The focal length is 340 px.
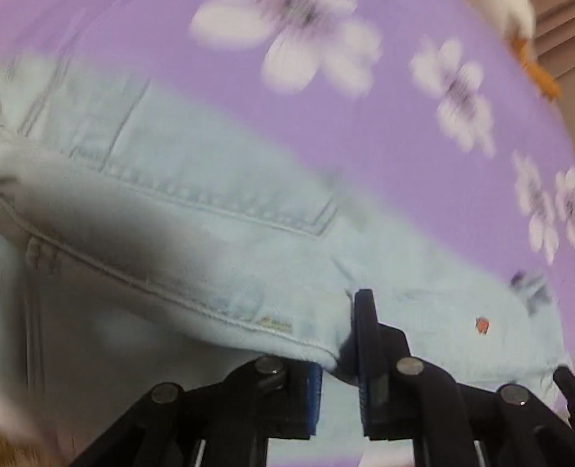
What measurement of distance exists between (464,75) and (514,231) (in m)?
0.310

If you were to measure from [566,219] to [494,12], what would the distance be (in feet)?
1.914

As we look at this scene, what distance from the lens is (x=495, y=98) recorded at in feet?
1.876

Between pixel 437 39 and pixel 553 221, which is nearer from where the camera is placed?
pixel 437 39

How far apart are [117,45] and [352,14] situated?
320 mm

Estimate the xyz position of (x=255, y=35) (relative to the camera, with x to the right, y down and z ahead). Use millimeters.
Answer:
(-37, -182, 279)

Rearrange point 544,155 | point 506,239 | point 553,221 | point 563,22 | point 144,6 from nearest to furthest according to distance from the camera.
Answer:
point 144,6
point 506,239
point 553,221
point 544,155
point 563,22

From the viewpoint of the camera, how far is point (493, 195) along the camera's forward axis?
447 mm

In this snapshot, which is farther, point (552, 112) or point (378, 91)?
point (552, 112)

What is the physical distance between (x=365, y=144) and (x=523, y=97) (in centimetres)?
59.9

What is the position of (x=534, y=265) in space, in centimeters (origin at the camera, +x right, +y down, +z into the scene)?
(41.8, 6.2, 46.9)

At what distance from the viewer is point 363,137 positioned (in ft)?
1.032

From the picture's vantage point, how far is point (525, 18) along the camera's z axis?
57.9 centimetres

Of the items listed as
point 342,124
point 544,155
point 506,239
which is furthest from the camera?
point 544,155

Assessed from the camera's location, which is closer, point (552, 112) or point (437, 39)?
point (437, 39)

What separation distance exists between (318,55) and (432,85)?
0.743 ft

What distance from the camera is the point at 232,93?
0.248 metres

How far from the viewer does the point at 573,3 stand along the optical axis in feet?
2.732

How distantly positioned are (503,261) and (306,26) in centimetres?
40.1

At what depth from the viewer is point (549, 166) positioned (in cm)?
67.2

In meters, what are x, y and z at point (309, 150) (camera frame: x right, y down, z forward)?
(0.017, -0.067, 0.272)

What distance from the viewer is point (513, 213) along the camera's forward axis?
1.551ft

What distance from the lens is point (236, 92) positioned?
0.820 ft
